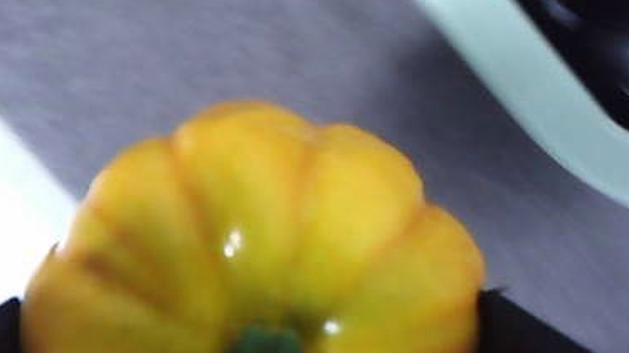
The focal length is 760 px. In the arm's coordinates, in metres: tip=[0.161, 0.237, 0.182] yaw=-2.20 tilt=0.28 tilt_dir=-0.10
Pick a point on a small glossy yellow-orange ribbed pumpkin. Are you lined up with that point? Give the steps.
Small glossy yellow-orange ribbed pumpkin: pixel (254, 316)
Spot straight below the gripper: (256, 320)
Offset right in the image ≈ 0.002 m
Offset up in the image ≈ 0.008 m
Image right, in the arm's axes = (cos(yaw), sin(yaw)) = (cos(-2.20), sin(-2.20)) = (-0.589, -0.808)
Image up, in the arm's axes = (-sin(yaw), cos(yaw)) = (0.808, -0.589)
Move = offset right × image right + offset up × image up = 0.002 × (-0.589, -0.808) + 0.008 × (0.808, -0.589) = (0.005, -0.006) m
New position = tip + move = (0.161, 0.237) + (0.005, -0.006) = (0.166, 0.231) m
Distance to move = √(0.005² + (-0.006)²) = 0.008 m
Lined up (within 0.02 m)? 0.008 < 0.02, so yes
